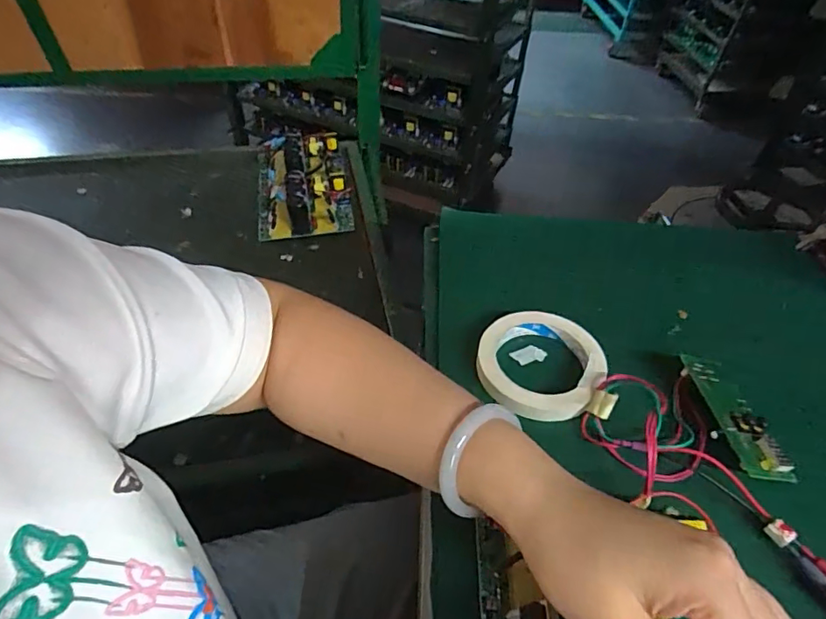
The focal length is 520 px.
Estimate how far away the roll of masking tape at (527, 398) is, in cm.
42.8
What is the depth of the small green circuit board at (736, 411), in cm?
39.5
